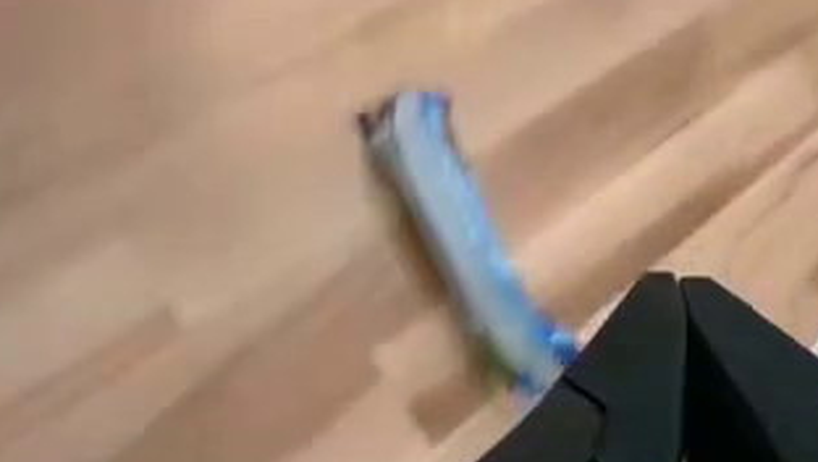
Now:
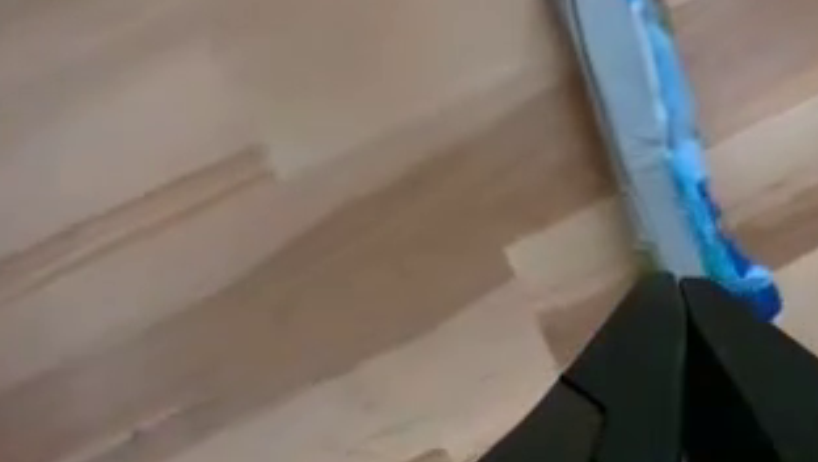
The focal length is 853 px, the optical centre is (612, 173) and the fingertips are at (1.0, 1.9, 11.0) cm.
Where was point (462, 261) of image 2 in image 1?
[342, 368]
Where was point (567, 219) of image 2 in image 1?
[413, 324]
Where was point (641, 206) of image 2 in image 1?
[474, 299]
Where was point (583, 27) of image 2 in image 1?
[413, 180]
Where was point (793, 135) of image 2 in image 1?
[567, 234]
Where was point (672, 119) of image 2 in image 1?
[482, 237]
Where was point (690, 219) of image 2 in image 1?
[511, 303]
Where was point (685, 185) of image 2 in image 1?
[500, 280]
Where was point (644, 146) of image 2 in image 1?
[469, 256]
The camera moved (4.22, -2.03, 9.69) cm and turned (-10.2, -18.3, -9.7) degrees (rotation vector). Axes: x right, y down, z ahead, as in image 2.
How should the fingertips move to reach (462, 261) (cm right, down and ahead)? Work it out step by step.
In image 1: (342, 368)
Lens distortion: small
With the camera's turn undone = (342, 368) rotated by (10.2, 18.3, 9.7) degrees = (611, 184)
Disparity in x = 611 - 462 = 149 px
Pixels from centre = 611 - 612 = -1 px
Depth = (focal length * move right - pixels from centre * move ahead) / disparity = (853 * 4.22 - (-1) * 9.69) / 149 = (3599.66 - (-9.69)) / 149 = 3609.35 / 149 = 24.2 cm
Right of the camera = (x - centre x) * depth / focal length = (462 - 612) * 24.2 / 853 = -4.3 cm
Down from the camera = (y - centre y) * depth / focal length = (261 - 173) * 24.2 / 853 = 2.5 cm
From the fingertips = (right, down, depth) - fingertips = (-4.3, 2.5, 24.2) - (1.0, 1.9, 11.0) = (-5.3, 0.6, 13.2) cm
Between the fingers? no
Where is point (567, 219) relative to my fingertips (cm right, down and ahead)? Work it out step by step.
In image 1: (413, 324)
Lens distortion: small
With the camera's turn undone = (413, 324) rotated by (10.2, 18.3, 9.7) degrees = (680, 157)
Disparity in x = 680 - 567 = 113 px
Pixels from centre = 680 - 612 = 68 px
Depth = (focal length * move right - pixels from centre * move ahead) / disparity = (853 * 4.22 - 68 * 9.69) / 113 = (3599.66 - 658.92) / 113 = 2940.74 / 113 = 26.0 cm
Right of the camera = (x - centre x) * depth / focal length = (567 - 612) * 26.0 / 853 = -1.4 cm
Down from the camera = (y - centre y) * depth / focal length = (219 - 173) * 26.0 / 853 = 1.4 cm
From the fingertips = (right, down, depth) - fingertips = (-1.4, 1.4, 26.0) - (1.0, 1.9, 11.0) = (-2.4, -0.5, 15.0) cm
Between the fingers? no
